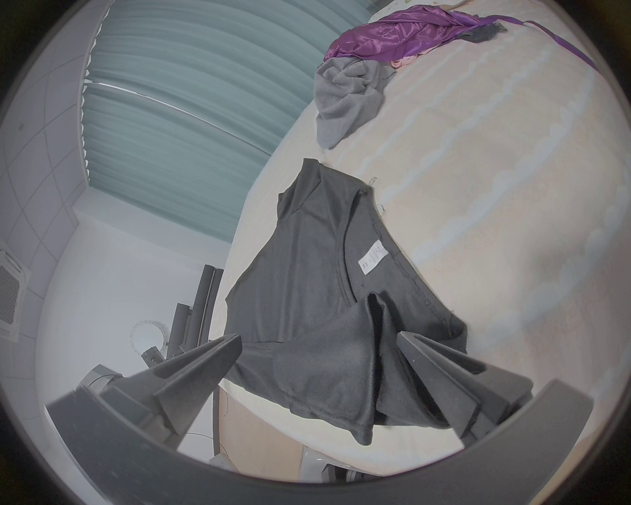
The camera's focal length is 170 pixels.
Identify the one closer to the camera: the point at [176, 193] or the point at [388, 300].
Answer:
the point at [388, 300]
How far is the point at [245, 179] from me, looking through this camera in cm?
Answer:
about 170.8 centimetres
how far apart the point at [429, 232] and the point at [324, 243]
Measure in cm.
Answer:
about 13.0 centimetres
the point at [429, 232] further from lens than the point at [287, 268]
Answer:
no
